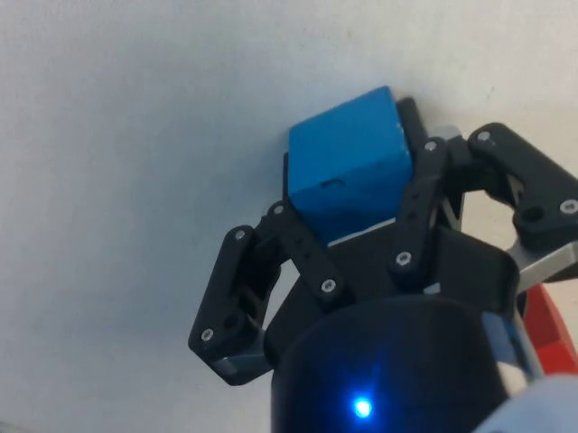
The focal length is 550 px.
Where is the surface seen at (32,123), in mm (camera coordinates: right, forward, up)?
(-121, 259, 48)

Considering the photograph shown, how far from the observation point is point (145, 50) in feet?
0.762

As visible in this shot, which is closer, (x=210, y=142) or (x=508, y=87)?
(x=508, y=87)

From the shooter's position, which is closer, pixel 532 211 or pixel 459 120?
pixel 532 211

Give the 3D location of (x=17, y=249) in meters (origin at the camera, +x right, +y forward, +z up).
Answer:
(-0.155, 0.315, -0.013)

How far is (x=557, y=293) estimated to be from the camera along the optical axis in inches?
12.63

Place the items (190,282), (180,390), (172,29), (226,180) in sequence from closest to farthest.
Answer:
(172,29) → (226,180) → (190,282) → (180,390)

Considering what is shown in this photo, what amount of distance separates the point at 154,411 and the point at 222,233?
0.666 ft

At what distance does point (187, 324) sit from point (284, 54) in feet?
0.639

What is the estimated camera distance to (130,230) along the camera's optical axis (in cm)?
30.2

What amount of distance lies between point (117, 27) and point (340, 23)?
9.0cm

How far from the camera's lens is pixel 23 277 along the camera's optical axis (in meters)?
0.330

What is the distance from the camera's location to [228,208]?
0.288m

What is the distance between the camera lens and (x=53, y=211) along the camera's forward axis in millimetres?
294

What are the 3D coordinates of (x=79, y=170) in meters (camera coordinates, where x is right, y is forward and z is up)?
(-0.106, 0.276, 0.028)

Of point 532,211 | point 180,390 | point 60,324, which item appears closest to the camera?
point 532,211

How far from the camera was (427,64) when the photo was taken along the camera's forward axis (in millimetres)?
231

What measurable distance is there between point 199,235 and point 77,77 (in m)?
0.102

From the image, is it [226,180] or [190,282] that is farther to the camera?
[190,282]

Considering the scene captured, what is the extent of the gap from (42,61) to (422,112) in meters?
0.166

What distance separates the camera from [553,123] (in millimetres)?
246

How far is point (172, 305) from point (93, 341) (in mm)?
71

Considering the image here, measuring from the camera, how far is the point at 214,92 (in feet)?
0.799
